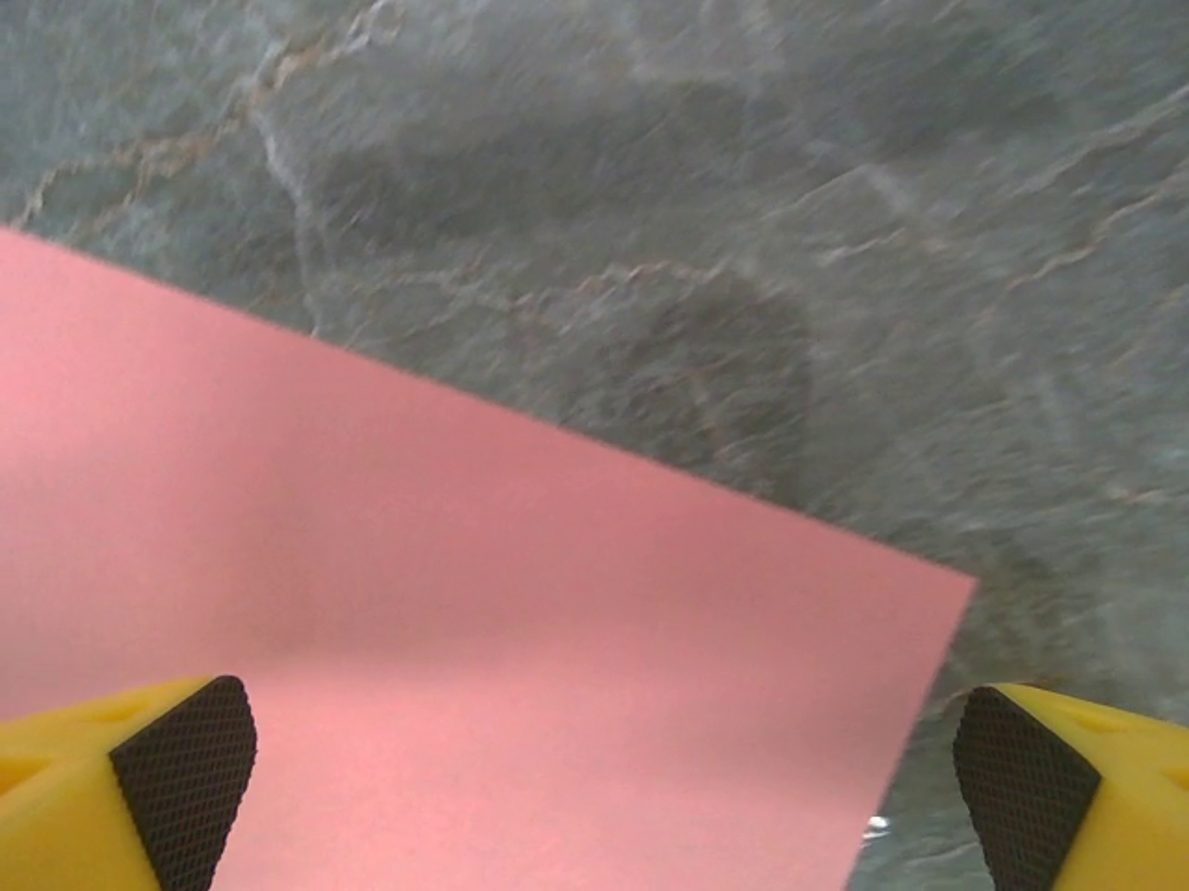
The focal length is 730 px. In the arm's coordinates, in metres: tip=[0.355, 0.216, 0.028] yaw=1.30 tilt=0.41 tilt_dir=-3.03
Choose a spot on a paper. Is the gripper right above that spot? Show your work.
Paper: at (539, 659)
Where the gripper would land: (617, 676)
Offset right in the image ≈ -0.012 m
Offset up in the image ≈ 0.002 m
Image right, in the arm's axes = (cos(yaw), sin(yaw)) = (cos(1.30), sin(1.30)) = (0.267, 0.964)
Image up, in the arm's axes = (-sin(yaw), cos(yaw)) = (-0.964, 0.267)
Move = offset right · image right + offset up · image up = -0.012 · (0.267, 0.964) + 0.002 · (-0.964, 0.267) = (-0.005, -0.011) m
Target = tip + move = (0.355, 0.216) + (-0.005, -0.011) = (0.350, 0.205) m
Distance to move = √((-0.005)² + (-0.011)²) = 0.012 m
Lined up (within 0.02 m)? 0.012 < 0.02, so yes
